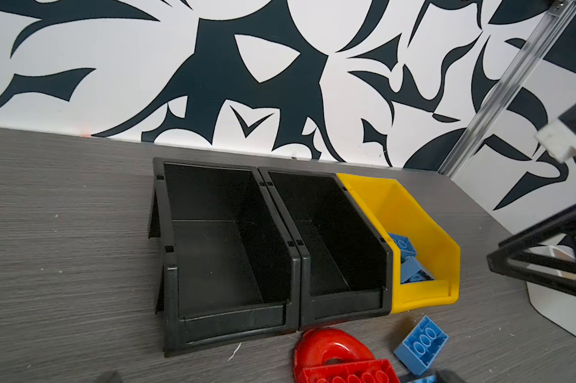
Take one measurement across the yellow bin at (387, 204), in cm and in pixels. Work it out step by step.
Physical size ≈ 18.9 cm
Edges: (385, 179), (435, 305)
Apparent size = √((435 - 385)² + (305 - 179)²) = 136 px
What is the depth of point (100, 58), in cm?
44.5
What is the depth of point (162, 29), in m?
0.452
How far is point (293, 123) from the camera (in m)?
0.618
